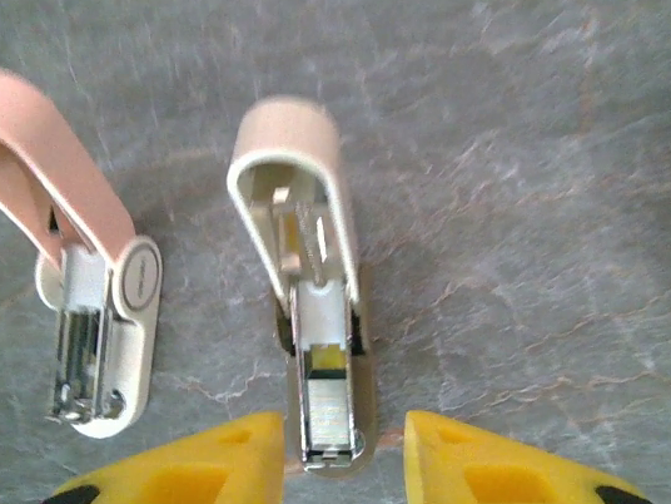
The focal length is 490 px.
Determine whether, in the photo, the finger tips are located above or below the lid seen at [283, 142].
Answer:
below
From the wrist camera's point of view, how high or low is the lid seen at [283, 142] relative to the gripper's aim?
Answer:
up: 0.051 meters
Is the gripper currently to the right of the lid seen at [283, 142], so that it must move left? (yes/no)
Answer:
yes
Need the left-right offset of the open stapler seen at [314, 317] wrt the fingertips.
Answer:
left: 0.009 meters
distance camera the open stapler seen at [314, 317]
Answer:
0.138 meters
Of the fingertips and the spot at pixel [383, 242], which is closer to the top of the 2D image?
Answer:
the spot at pixel [383, 242]
